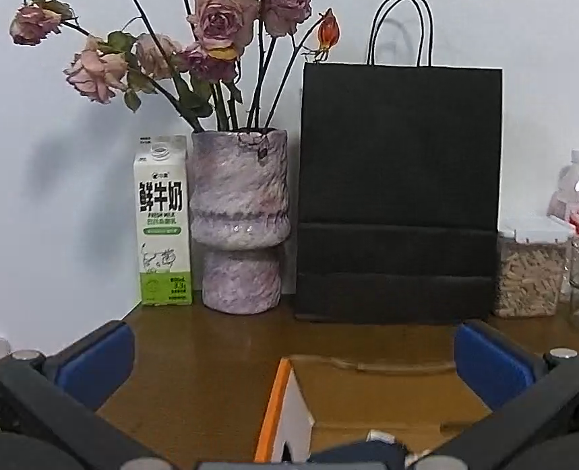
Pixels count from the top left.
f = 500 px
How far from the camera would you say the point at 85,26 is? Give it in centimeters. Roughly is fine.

Approximately 70 centimeters.

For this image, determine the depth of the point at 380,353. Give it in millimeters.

Approximately 551 millimeters.

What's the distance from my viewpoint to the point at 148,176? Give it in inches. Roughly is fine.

Approximately 25 inches.

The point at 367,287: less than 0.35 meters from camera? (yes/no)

No.

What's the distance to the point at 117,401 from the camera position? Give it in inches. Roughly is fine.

Approximately 17 inches.

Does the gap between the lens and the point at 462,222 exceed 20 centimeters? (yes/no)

Yes.

